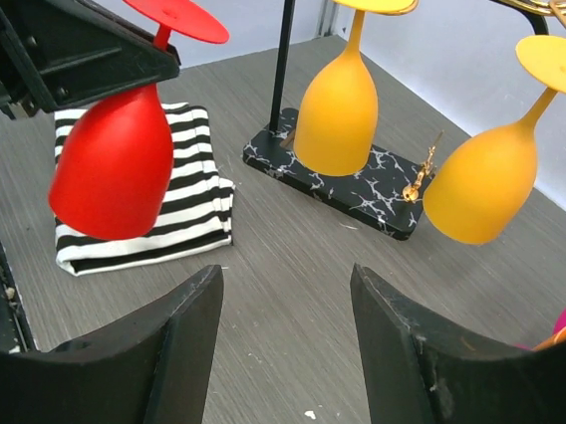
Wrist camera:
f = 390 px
(1) Does the gap between the lens and point (363, 185) exceed 100cm?
Solution: no
(2) how about point (522, 91), is it farther than 40cm from the camera
Solution: yes
(3) Looking at this photo, what's the depth of point (260, 343), in centimeters? Use a full sentence.
Solution: In camera coordinates, point (260, 343) has a depth of 40.4cm.
